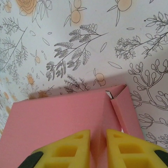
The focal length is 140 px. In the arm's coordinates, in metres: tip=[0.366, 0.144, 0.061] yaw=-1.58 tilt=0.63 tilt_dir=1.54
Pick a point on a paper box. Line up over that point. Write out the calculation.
Paper box: at (53, 119)
Spot straight below the gripper: (98, 135)
Gap right in the picture ≈ -0.058 m
Gap up in the picture ≈ -0.016 m (as if seen from straight overhead; perspective puts the point's pixel above the landing spot)
Picture right, in the arm's axes = (cos(yaw), sin(yaw)) = (cos(-1.58), sin(-1.58)) = (-0.009, -1.000)
Picture up, in the arm's axes = (-sin(yaw), cos(yaw)) = (1.000, -0.009)
Move = gap right × picture right + gap up × picture up = -0.058 × (-0.009, -1.000) + (-0.016) × (1.000, -0.009) = (-0.015, 0.058) m
Target = tip + move = (0.366, 0.144) + (-0.015, 0.058) = (0.351, 0.202) m
Distance to move = √((-0.015)² + 0.058²) = 0.060 m
Lined up already (within 0.02 m)? 0.060 ≥ 0.02, so no
